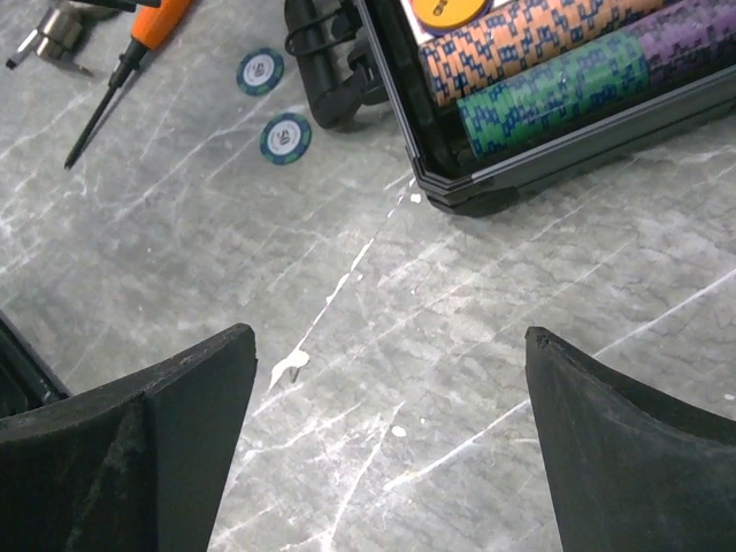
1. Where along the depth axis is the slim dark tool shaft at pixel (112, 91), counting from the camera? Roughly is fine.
0.41 m.
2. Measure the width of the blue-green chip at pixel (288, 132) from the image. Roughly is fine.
0.04 m.
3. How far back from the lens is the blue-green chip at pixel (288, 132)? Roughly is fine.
0.36 m.
